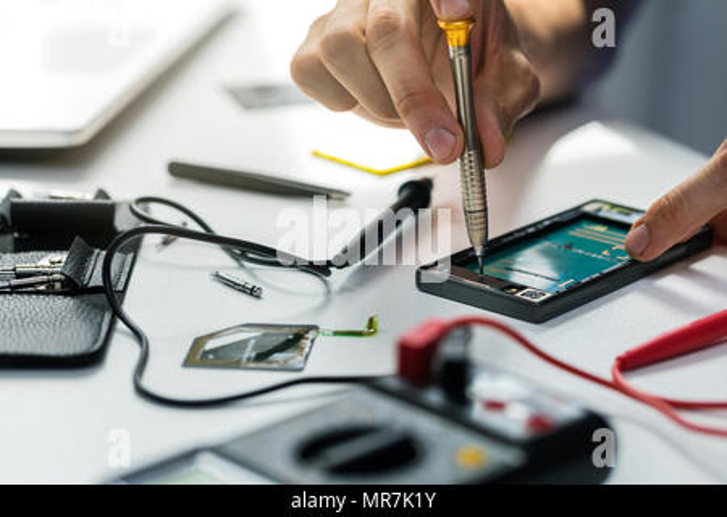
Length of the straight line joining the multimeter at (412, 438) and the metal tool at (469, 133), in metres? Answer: 0.194
